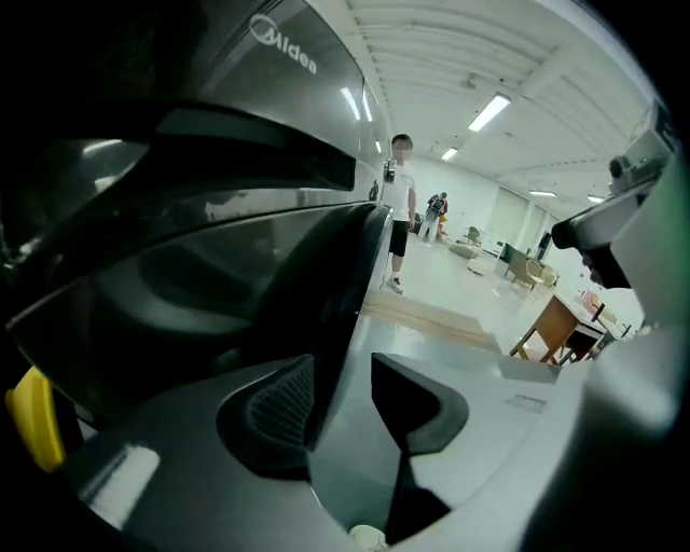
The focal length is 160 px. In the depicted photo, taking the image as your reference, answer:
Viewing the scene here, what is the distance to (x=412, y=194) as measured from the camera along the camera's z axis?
4.982 feet

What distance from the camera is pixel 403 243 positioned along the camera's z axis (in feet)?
5.580

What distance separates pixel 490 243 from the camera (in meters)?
4.504

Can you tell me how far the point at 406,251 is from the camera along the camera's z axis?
3262 millimetres

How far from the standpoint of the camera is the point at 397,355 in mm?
855

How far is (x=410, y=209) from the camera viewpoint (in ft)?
5.240

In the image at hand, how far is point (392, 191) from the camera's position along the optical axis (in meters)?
1.481

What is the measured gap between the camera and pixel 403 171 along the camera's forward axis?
1.389 m
